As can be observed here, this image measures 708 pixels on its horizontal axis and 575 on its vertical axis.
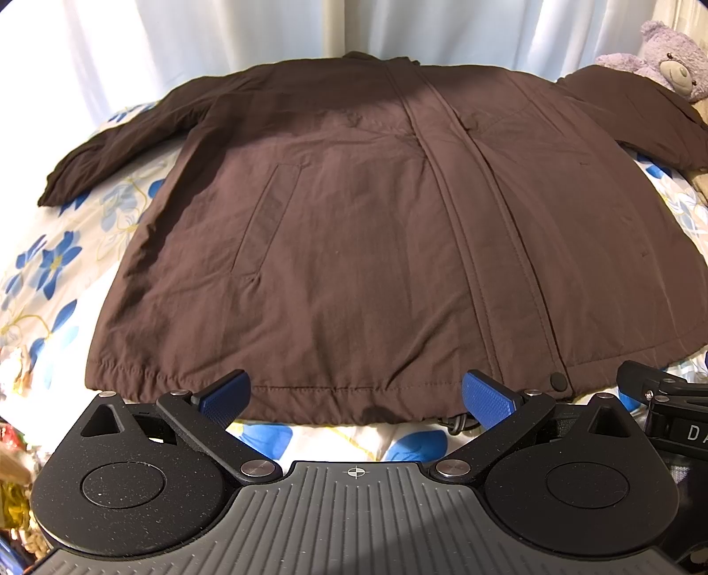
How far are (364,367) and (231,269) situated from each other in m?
0.135

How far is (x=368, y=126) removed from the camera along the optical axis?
38.3 centimetres

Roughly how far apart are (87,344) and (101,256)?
0.117m

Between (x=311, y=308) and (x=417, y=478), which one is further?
(x=311, y=308)

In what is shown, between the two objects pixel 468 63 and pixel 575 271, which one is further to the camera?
pixel 468 63

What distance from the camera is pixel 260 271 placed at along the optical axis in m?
0.259

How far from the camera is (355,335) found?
227 millimetres

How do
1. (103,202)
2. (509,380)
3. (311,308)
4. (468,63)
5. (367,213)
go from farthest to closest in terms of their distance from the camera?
1. (468,63)
2. (103,202)
3. (367,213)
4. (311,308)
5. (509,380)

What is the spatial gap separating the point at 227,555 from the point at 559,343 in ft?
0.825

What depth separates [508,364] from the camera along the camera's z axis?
0.208 metres

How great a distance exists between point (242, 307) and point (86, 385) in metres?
0.157

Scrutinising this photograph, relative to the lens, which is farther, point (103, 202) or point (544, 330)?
point (103, 202)

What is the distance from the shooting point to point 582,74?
41.9 cm

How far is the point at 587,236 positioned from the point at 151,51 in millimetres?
903

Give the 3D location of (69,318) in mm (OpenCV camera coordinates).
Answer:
(-316, 27, 266)

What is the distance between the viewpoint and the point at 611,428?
68 mm

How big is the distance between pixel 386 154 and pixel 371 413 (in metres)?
0.275

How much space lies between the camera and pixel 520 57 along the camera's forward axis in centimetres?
54.6

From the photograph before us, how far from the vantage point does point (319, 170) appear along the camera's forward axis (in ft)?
1.087

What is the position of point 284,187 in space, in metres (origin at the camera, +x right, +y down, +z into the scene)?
(-0.068, -0.108, 0.317)

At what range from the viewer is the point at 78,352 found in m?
0.245

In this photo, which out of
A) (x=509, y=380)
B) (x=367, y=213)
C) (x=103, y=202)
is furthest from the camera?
(x=103, y=202)

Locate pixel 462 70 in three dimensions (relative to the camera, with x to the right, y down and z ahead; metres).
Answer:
(0.215, -0.437, 0.506)
